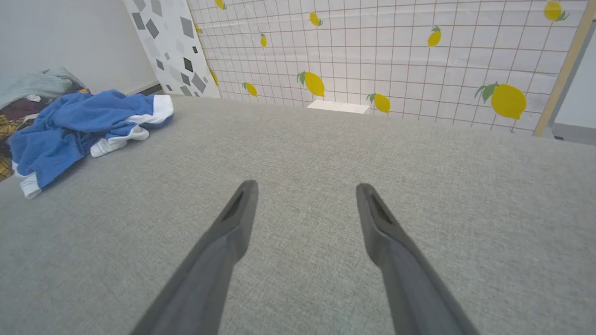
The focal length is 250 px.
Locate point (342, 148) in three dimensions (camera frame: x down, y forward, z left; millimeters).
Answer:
(-20, 266, -48)

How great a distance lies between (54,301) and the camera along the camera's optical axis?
0.17 meters

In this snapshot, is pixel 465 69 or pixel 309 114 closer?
pixel 309 114

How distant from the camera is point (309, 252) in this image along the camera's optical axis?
17.1 cm

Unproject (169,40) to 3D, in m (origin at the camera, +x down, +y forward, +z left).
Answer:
(-0.626, 1.203, 0.628)

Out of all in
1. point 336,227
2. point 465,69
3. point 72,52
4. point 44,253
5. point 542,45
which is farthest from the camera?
point 72,52

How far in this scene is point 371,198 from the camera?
0.323ft

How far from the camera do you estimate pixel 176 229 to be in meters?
0.21

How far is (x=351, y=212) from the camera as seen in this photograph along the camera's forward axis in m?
0.19

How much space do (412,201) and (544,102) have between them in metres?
0.66

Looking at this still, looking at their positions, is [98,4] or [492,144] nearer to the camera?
[492,144]

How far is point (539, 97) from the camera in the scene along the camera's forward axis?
580 millimetres

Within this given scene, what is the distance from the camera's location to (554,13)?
484mm

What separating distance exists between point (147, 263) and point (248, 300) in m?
0.09

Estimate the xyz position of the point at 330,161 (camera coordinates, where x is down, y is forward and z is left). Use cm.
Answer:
(-0.6, 25.1, -3.3)

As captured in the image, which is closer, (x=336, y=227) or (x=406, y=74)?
(x=336, y=227)

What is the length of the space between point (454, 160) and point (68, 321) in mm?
326

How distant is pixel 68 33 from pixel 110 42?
8.63 inches

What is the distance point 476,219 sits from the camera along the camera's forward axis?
17.3 cm

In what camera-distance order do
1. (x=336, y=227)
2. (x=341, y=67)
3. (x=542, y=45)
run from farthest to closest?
(x=341, y=67) → (x=542, y=45) → (x=336, y=227)

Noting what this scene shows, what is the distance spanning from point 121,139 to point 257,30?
2.443 ft

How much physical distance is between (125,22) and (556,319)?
2.19m

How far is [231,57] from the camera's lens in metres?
1.05
